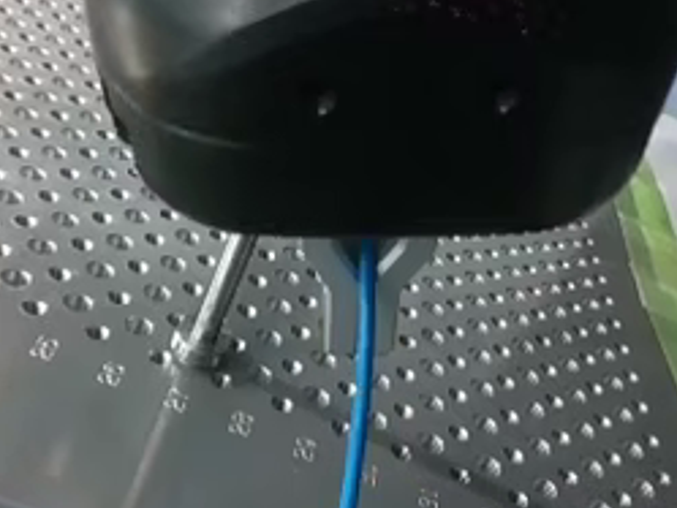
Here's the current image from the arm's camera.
1. How do the post at (x=218, y=302) and the spot at (x=224, y=503) compare, which is closer to the camera?
spot at (x=224, y=503)
2. The post at (x=218, y=302) and the spot at (x=12, y=88): distance? Give it in mm. A rough figure will do. Leave out the unit.
166
3. I need to know which of the spot at (x=275, y=465) and the spot at (x=93, y=156) is farther from the camera.
spot at (x=93, y=156)
4. Could you check if the spot at (x=352, y=381) is closer to the camera than 480mm?
Yes.
5. Who's closer to the camera, the spot at (x=629, y=482) or the spot at (x=227, y=495)?
spot at (x=227, y=495)
6. What's the depth to the spot at (x=12, y=88)? Give it in mm. A rough figure will do. Leave out the unit.
344
